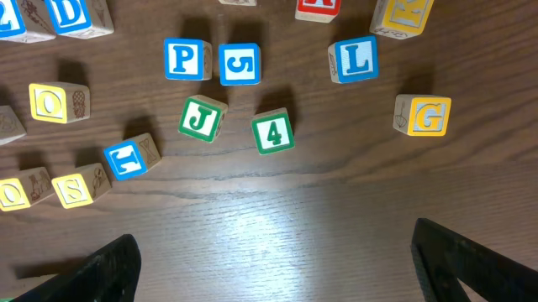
(1) If the image were mirrored left to right before planning, on which side, right or left, would the wooden block near (x=25, y=189) appear?
a. right
b. left
Solution: a. right
(2) If this image were projected onto a thin translucent screen, which side of the wooden block near (x=25, y=189) would the green-edged cube near (x=204, y=110) seem to be on, right or left, to someone standing beside the projector?
a. left
b. right
Solution: b. right
